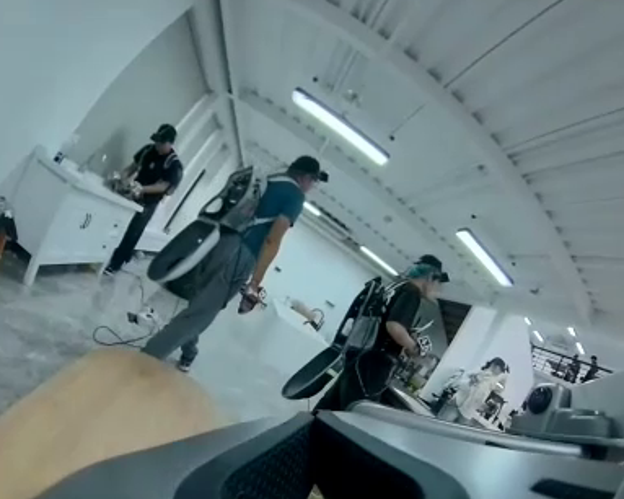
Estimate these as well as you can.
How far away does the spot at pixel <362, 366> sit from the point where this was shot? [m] about 1.18 metres
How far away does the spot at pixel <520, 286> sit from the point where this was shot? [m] about 3.10 metres
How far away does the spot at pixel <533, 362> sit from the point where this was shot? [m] about 3.13 metres
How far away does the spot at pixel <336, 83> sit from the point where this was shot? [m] about 2.32 metres
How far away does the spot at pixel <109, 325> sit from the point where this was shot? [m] about 1.40 metres
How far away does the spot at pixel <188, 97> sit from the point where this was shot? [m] about 2.60 metres
